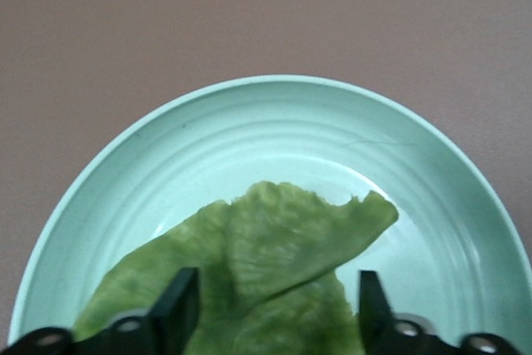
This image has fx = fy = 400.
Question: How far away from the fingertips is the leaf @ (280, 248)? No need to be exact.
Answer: About 2 cm

